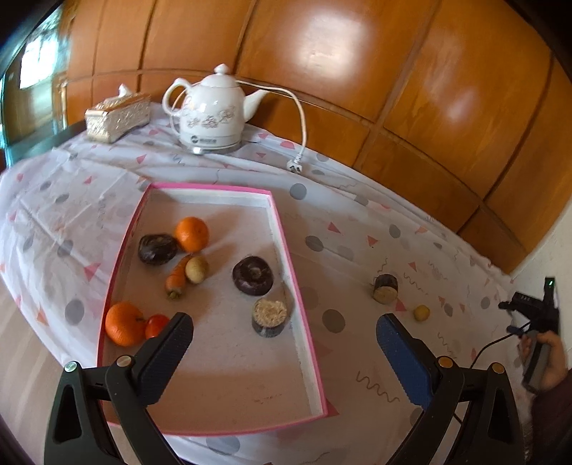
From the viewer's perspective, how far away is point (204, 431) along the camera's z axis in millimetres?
126

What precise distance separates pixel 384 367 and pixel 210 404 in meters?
0.196

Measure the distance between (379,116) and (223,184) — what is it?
384 millimetres

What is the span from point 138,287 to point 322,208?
0.318m

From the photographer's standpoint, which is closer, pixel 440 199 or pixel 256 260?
pixel 256 260

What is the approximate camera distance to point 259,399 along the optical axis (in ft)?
0.528

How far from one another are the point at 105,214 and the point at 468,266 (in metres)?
0.772

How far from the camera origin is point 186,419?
0.423ft

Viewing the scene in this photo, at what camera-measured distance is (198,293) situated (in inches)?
8.42

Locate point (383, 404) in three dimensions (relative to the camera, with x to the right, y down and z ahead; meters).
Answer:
(0.111, 0.174, 0.182)

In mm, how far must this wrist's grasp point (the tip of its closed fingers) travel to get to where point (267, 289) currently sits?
96

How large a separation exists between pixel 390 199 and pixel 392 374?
410 millimetres

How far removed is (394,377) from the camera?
21.0 cm

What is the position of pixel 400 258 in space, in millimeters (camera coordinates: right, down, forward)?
(222, 18, 379)

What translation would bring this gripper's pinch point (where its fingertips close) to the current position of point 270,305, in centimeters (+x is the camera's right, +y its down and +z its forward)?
(-1.3, 1.9, 7.5)

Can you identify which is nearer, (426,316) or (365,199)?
(426,316)

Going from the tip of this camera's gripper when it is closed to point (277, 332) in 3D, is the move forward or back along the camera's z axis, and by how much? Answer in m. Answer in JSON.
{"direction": "forward", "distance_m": 0.071}

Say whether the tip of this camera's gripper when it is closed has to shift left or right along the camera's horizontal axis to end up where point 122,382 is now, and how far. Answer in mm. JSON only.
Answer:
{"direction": "left", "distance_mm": 53}

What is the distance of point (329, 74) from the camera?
14.77 inches

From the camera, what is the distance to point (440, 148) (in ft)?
1.299

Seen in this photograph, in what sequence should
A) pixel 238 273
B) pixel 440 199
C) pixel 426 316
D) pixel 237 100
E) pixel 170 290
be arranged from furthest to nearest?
pixel 440 199 > pixel 237 100 > pixel 426 316 > pixel 238 273 > pixel 170 290

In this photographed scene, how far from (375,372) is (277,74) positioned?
23.74 inches

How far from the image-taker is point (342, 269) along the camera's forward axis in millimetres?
306

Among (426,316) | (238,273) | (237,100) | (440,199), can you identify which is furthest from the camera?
(440,199)

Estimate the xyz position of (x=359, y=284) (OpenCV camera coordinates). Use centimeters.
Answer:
(10.7, 5.0, 29.8)

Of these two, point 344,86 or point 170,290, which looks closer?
point 170,290

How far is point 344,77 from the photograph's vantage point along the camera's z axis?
0.370m
